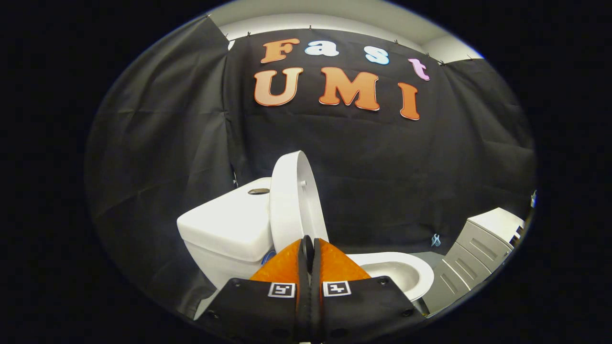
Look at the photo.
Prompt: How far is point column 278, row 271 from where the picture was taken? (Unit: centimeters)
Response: 8.7 centimeters.

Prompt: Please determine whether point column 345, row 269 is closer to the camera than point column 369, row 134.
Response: Yes.

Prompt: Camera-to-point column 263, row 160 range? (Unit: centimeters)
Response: 98.0 centimeters.

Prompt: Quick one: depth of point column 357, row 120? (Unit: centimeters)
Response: 87.3 centimeters.

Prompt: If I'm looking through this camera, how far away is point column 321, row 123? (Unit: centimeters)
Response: 89.3 centimeters.

